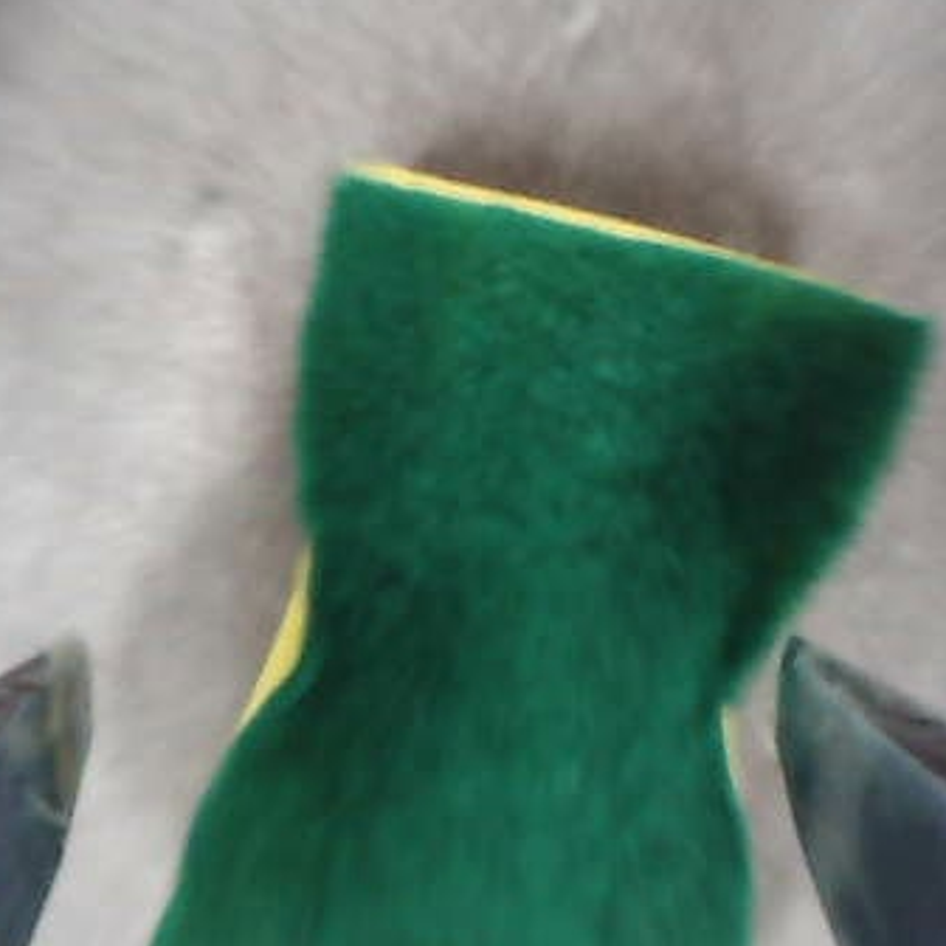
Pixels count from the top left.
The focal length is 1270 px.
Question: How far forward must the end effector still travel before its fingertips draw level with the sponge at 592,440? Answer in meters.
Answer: 0.012 meters

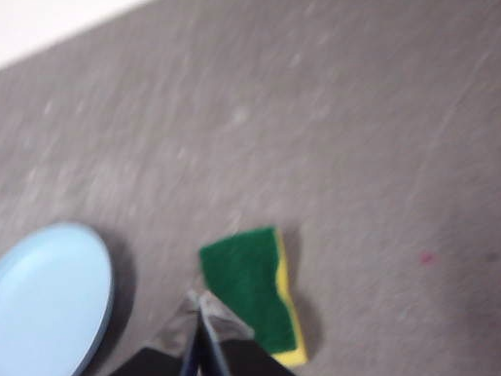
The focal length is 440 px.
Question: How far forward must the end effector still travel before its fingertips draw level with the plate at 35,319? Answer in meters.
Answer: 0.276 meters

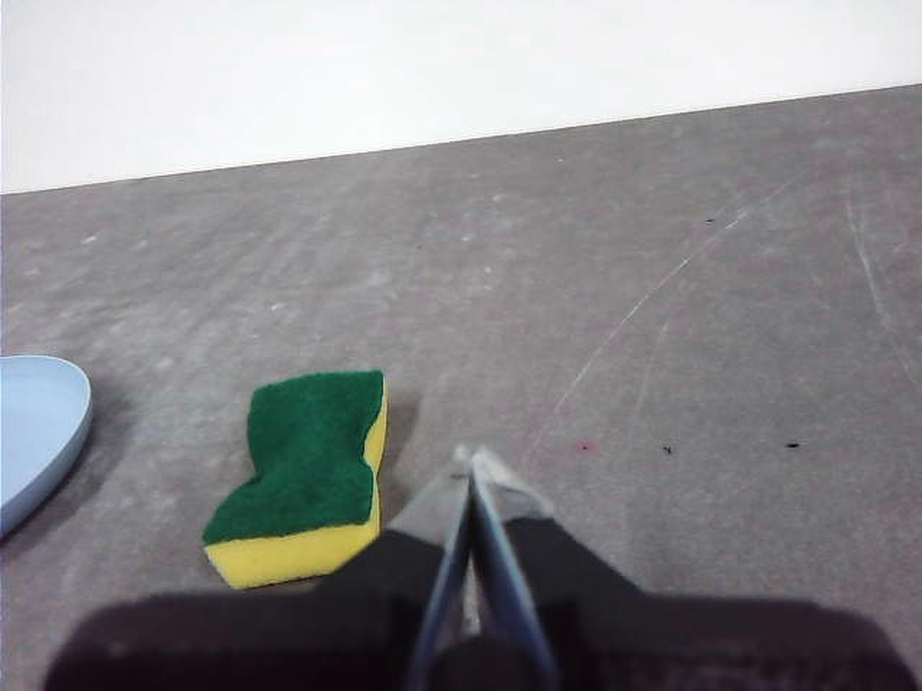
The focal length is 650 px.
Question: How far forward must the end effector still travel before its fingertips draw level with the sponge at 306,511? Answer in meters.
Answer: 0.099 meters

